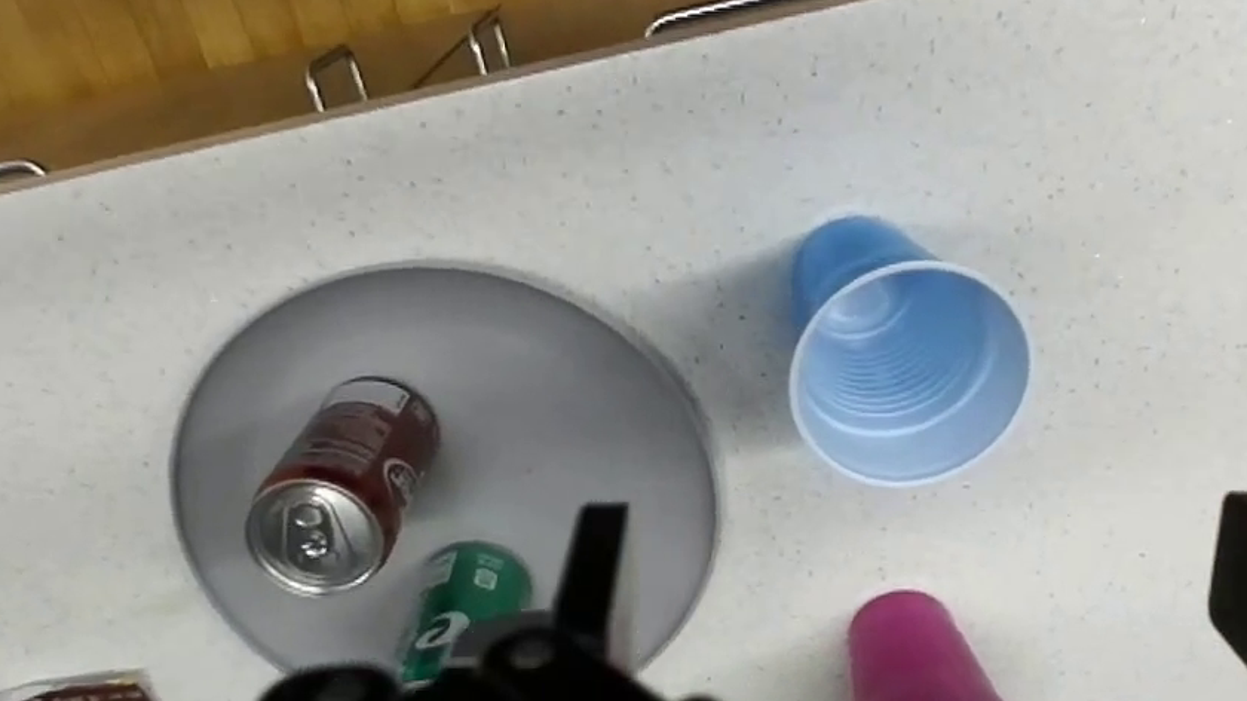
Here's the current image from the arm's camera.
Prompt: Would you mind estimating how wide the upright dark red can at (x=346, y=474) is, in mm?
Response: Approx. 54 millimeters

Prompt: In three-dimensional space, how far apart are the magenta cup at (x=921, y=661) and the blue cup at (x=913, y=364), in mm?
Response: Approx. 149 millimeters

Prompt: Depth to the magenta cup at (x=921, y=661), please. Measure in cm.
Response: Approx. 52.2 centimeters

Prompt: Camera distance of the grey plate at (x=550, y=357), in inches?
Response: Approx. 20.1 inches

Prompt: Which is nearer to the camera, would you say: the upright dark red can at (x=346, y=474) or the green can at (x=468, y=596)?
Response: The upright dark red can

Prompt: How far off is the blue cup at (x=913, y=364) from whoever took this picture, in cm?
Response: Approx. 47.5 centimeters

